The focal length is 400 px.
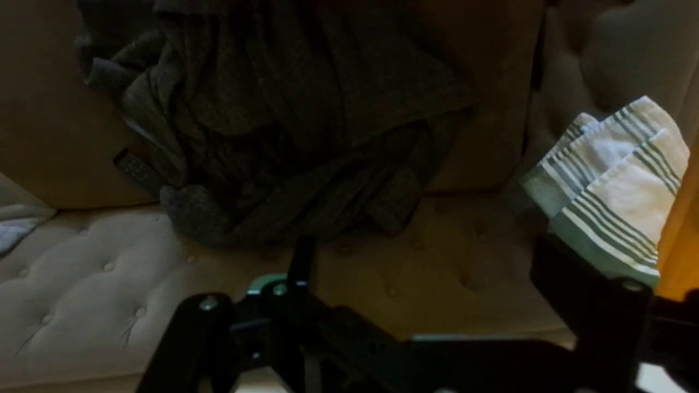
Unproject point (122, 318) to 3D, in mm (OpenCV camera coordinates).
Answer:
(-415, 217, 723)

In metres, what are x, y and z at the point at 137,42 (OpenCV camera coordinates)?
(-0.365, -0.265, 0.680)

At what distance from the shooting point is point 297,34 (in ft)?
2.151

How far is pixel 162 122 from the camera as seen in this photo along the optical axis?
0.725 m

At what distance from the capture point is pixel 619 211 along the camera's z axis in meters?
0.684

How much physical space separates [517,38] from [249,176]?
589 mm

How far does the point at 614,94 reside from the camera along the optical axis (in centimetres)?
69.1

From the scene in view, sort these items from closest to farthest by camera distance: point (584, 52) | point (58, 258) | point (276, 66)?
point (276, 66) < point (584, 52) < point (58, 258)

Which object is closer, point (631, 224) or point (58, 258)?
point (631, 224)

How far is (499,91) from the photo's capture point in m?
0.821

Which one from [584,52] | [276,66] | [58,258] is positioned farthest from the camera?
[58,258]

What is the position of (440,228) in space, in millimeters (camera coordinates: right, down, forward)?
(199, 68, 901)

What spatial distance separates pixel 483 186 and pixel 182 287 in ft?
2.283

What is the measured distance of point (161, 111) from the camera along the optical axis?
718 millimetres

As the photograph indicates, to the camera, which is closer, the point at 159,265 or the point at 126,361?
the point at 126,361

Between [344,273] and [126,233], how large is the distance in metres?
0.479

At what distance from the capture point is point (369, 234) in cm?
87.4

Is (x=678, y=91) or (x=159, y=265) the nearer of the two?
(x=678, y=91)

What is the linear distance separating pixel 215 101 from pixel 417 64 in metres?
0.371

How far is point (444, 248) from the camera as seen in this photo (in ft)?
2.838

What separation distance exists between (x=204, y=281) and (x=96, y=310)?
0.193 meters

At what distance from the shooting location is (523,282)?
0.801 meters

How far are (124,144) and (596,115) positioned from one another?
2.986 feet
